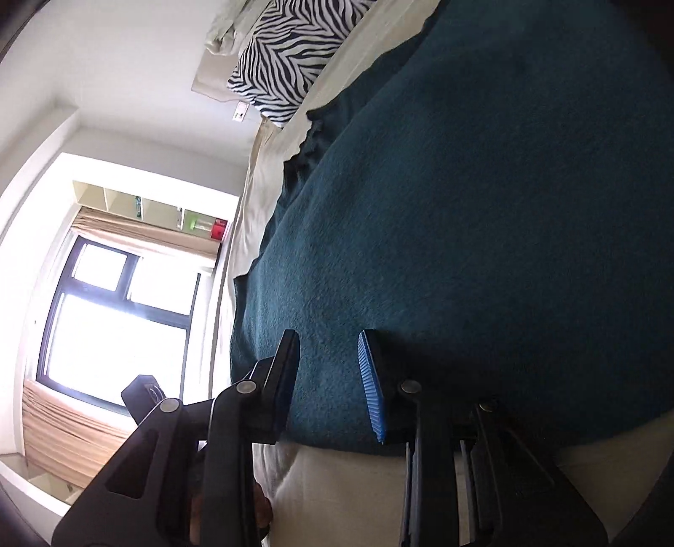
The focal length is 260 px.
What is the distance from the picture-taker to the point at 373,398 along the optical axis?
0.080 m

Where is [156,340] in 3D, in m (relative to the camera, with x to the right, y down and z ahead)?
(-1.451, 0.594, 1.811)

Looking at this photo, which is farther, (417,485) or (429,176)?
(429,176)

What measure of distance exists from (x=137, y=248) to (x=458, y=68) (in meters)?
2.520

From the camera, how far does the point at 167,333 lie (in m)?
1.889

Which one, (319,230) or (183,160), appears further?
(183,160)

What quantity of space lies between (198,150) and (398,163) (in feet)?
7.123

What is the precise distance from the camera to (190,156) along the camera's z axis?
1722 millimetres

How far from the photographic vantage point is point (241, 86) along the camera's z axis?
549mm

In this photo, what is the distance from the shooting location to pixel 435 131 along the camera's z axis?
10.4cm

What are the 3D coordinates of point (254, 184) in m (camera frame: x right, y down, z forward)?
(-0.219, -0.255, 0.726)

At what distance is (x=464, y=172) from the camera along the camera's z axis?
90mm

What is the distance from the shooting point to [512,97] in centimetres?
6.8

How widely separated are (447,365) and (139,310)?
244.6cm

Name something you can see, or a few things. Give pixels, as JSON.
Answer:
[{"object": "window", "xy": [113, 316]}]

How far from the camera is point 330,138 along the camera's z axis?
0.225m

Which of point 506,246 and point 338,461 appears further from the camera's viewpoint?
point 338,461

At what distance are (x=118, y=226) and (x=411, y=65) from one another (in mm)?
2597
